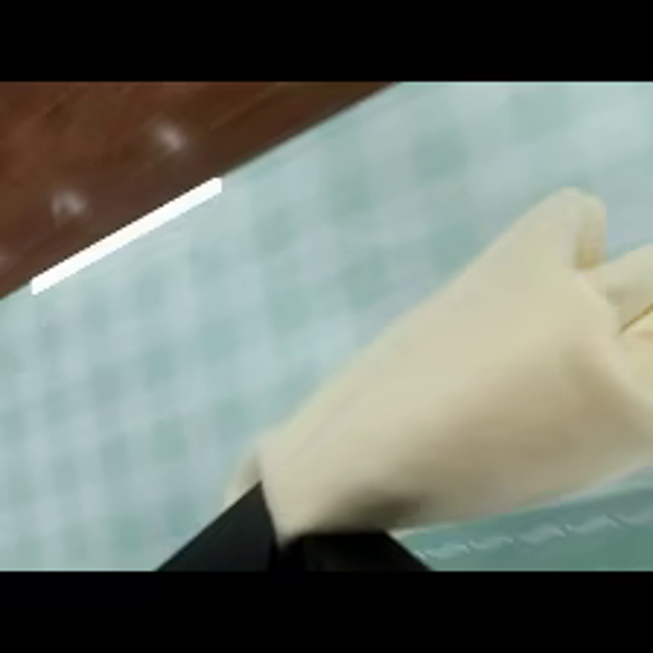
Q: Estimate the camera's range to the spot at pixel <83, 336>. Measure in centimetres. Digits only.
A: 74.7
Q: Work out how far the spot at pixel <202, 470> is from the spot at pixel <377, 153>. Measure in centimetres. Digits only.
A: 33.5
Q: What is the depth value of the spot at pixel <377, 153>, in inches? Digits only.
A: 22.6
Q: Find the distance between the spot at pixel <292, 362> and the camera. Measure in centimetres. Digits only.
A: 60.3
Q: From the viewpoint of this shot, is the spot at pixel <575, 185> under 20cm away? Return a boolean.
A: false
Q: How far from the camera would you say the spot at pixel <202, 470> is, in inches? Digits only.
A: 25.5
